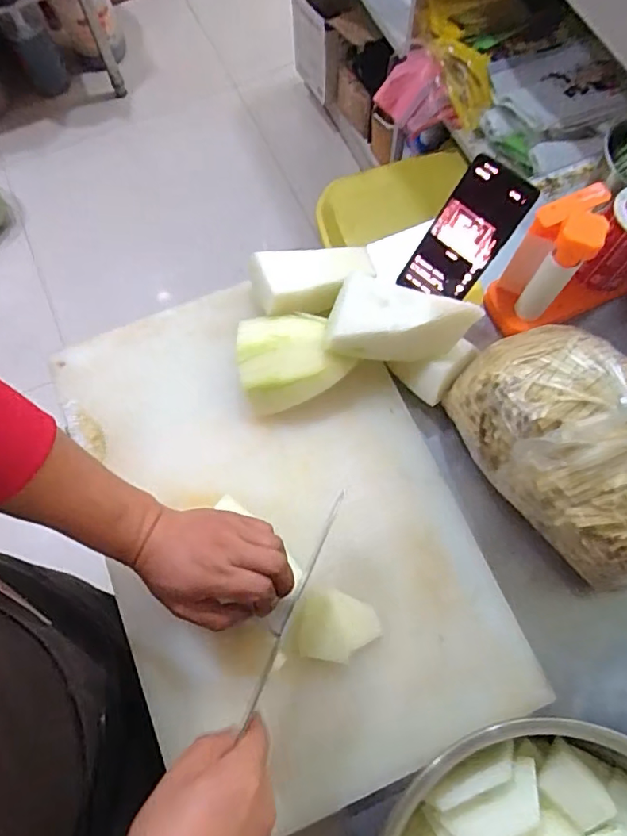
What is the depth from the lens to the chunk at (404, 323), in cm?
55.7
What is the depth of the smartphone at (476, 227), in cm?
58.3
